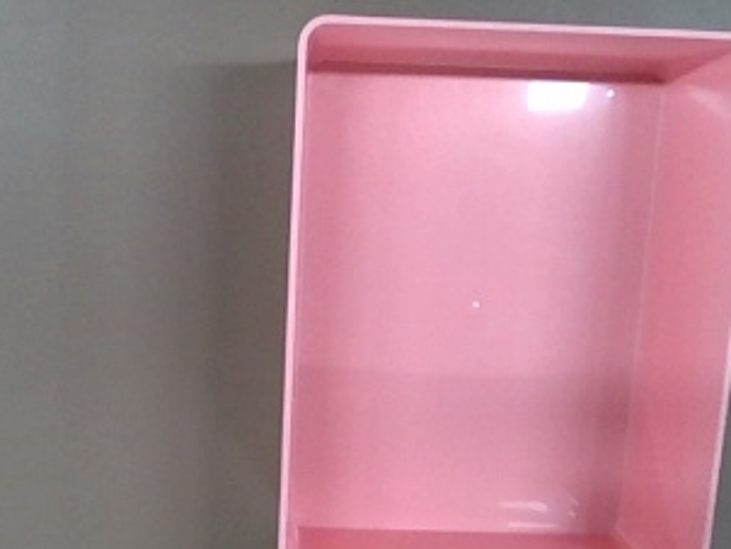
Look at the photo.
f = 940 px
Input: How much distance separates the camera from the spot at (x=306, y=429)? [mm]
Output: Roughly 604 millimetres
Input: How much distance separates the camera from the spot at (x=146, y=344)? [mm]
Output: Roughly 585 millimetres
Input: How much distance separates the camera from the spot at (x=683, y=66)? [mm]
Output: Roughly 564 millimetres
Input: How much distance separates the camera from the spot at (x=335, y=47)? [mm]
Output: Roughly 536 millimetres
